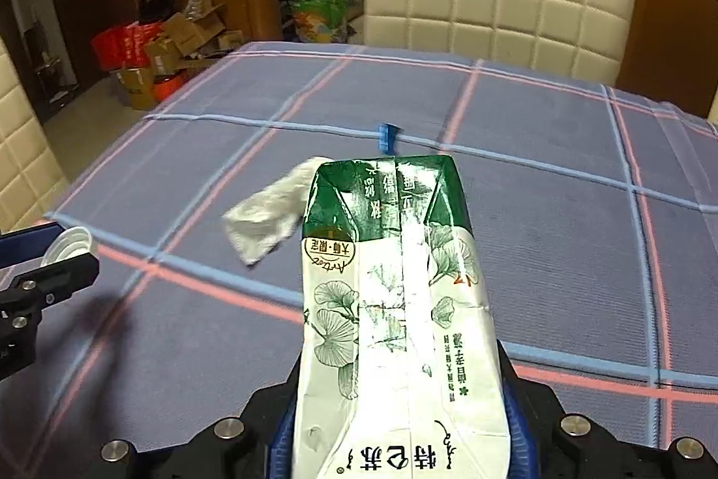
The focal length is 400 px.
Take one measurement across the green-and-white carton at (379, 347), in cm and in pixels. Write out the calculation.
Physical span ~ 4.8 cm
Endpoints: (302, 354), (494, 339)
Span in the image = sqrt((494 - 302)**2 + (354 - 339)**2) = 193 px
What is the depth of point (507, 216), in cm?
25.0
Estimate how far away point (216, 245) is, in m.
0.232
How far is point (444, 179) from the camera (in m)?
0.121
